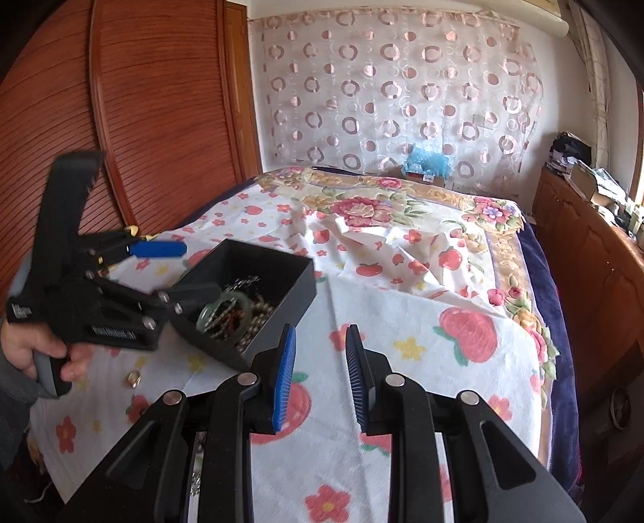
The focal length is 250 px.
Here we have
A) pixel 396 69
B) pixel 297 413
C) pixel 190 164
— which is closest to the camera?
pixel 297 413

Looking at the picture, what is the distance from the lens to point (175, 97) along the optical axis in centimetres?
72.1

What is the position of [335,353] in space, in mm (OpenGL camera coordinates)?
(14, -80, -234)

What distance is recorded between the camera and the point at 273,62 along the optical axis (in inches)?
60.16

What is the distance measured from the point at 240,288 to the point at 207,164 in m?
1.037

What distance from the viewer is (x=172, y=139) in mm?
809

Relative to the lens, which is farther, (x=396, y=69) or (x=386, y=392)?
(x=396, y=69)

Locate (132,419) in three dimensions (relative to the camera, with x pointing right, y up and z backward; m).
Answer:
(-0.195, -0.154, -0.165)

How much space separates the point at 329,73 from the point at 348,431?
2133mm

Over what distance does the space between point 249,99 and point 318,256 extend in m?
1.902

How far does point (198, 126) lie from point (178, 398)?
1227 mm

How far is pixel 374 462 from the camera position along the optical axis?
14.9 cm

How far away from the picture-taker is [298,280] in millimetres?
233

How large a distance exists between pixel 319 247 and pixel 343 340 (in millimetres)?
612

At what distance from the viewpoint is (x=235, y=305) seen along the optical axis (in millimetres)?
261

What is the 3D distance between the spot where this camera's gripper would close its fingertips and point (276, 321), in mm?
93

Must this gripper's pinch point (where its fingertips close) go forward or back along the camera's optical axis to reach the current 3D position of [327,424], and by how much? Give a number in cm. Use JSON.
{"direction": "forward", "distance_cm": 5.0}

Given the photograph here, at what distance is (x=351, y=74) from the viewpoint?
1.435m

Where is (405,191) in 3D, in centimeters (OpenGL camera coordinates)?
(42.4, 40.4, -115.2)

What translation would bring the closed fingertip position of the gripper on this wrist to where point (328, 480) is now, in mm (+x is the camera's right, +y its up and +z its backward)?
(5, -124, -11)

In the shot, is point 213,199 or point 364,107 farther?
point 364,107

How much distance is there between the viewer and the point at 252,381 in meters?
0.075

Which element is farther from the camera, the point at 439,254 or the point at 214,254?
the point at 439,254

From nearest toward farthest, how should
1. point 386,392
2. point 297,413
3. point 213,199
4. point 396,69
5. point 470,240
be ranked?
1. point 386,392
2. point 297,413
3. point 470,240
4. point 213,199
5. point 396,69

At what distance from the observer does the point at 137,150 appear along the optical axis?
0.667 metres

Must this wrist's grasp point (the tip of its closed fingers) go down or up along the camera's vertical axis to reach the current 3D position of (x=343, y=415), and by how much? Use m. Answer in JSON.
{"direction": "down", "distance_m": 0.085}
